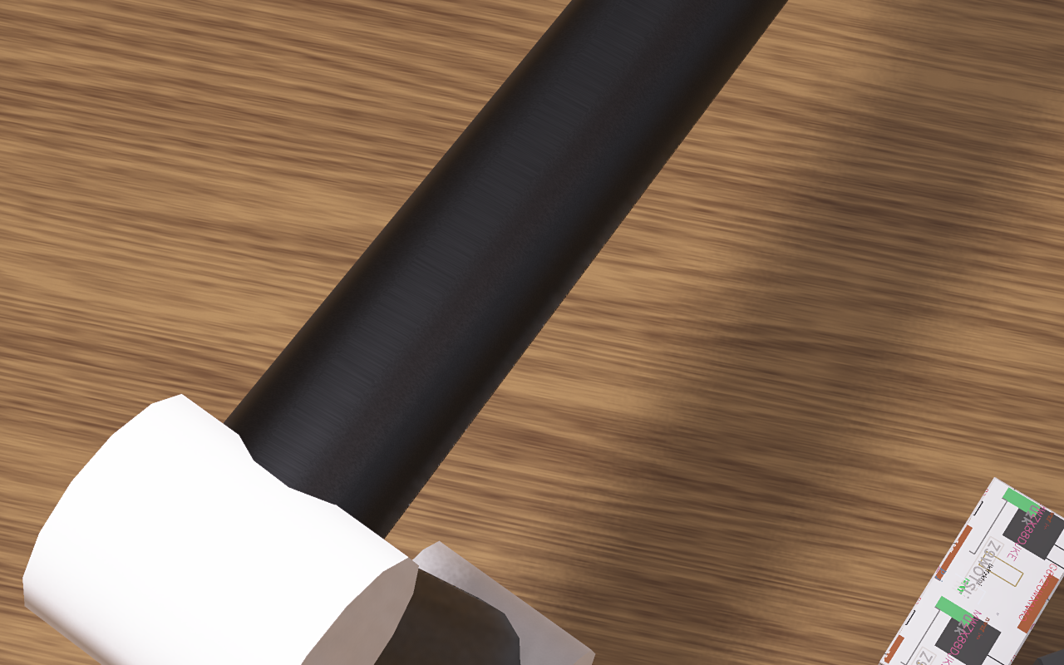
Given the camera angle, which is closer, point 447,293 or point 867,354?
point 447,293

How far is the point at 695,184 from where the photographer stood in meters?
1.199

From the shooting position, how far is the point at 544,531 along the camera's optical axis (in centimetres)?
112.6

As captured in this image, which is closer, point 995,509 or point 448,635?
point 448,635

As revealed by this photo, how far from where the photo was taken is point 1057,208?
119.5 cm

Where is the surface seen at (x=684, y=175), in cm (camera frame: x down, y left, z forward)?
(-7.6, -7.4, 120.0)

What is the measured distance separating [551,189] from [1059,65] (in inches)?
25.05

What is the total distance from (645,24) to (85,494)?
0.211 meters

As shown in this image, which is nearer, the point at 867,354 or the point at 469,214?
the point at 469,214

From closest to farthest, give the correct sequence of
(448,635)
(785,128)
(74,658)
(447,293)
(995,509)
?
1. (447,293)
2. (448,635)
3. (995,509)
4. (74,658)
5. (785,128)

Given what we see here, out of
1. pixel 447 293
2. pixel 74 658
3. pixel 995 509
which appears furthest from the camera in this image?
pixel 74 658

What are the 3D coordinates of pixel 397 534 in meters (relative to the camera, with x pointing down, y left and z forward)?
(0.091, 0.061, 1.124)

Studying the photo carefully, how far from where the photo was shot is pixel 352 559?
57.7cm

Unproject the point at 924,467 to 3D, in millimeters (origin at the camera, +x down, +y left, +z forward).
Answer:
(62, -180, 1140)

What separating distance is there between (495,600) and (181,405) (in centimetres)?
32.0

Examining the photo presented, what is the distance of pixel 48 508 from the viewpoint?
112.8 cm

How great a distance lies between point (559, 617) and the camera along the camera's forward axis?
43.67 inches

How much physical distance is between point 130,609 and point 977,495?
0.633 m

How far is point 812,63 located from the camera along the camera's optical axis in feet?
4.024

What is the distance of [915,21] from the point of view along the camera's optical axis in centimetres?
123.7

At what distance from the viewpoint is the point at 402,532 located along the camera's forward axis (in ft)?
3.690

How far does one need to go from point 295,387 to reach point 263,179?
1.964ft

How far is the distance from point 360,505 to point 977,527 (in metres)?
0.394
